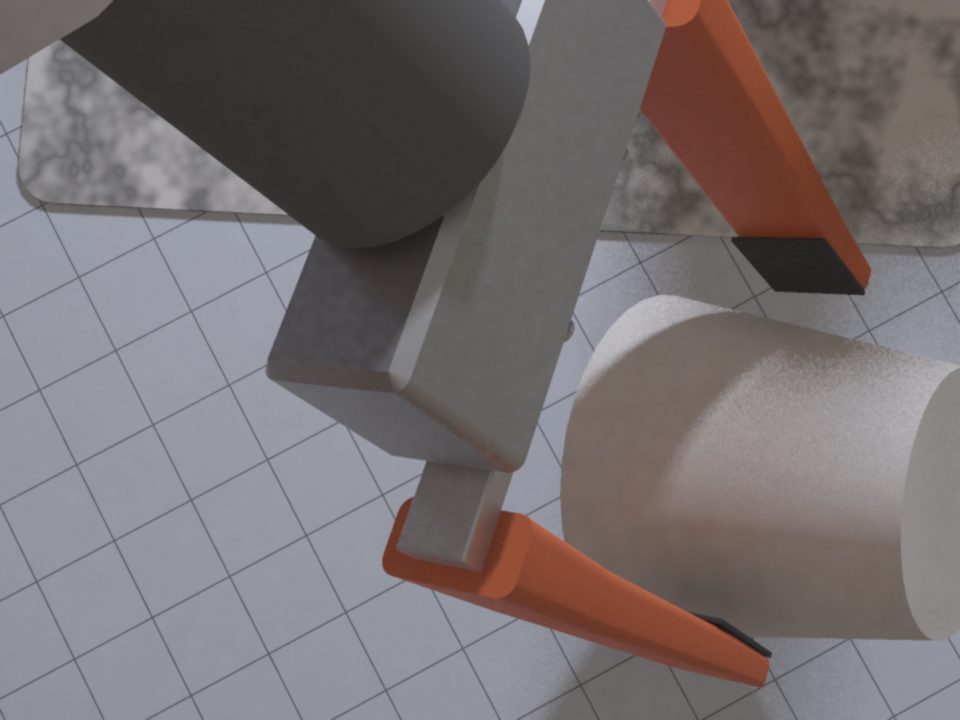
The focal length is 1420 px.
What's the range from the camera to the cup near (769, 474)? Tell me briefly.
The distance from the camera to the cup near (769, 474) is 30.9cm.

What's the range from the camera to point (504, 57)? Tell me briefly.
The distance from the camera to point (504, 57) is 20.7cm.

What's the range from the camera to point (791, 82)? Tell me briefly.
The distance from the camera to point (791, 82) is 43.6cm.

